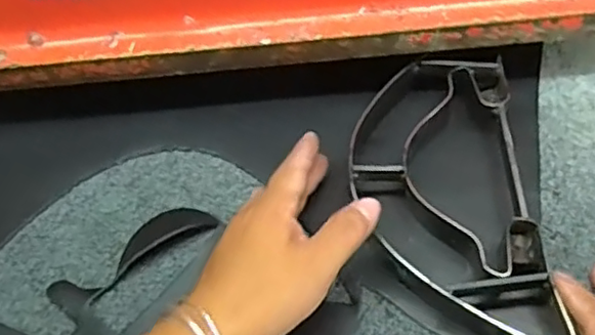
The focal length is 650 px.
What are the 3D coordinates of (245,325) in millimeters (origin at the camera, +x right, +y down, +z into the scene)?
(-26, 81, 340)

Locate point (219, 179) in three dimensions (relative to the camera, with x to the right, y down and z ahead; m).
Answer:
(-0.055, 0.009, 0.473)

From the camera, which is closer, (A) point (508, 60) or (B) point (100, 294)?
(B) point (100, 294)

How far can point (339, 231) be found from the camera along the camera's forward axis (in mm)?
361

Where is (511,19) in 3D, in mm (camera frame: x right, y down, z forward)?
(146, -101, 433)

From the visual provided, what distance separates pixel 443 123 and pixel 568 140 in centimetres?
9.1

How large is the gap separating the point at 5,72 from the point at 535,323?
0.389 meters

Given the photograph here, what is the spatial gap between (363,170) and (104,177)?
192 mm

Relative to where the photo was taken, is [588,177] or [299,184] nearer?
[299,184]

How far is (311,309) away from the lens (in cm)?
35.6

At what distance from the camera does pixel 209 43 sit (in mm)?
454

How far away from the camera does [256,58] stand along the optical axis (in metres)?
0.462

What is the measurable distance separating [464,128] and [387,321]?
0.158 meters

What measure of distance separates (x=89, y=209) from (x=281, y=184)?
16.3cm

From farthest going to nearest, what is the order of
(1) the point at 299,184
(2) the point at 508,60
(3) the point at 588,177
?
(2) the point at 508,60
(3) the point at 588,177
(1) the point at 299,184

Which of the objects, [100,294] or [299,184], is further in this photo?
[100,294]

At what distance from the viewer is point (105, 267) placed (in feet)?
1.469

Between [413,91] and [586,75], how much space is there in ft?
0.450

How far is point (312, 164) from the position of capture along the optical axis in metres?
0.425

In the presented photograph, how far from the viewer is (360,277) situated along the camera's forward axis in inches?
16.50

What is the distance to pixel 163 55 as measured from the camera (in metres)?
0.459

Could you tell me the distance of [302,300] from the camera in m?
0.351

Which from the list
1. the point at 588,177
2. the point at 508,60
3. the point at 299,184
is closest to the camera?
the point at 299,184
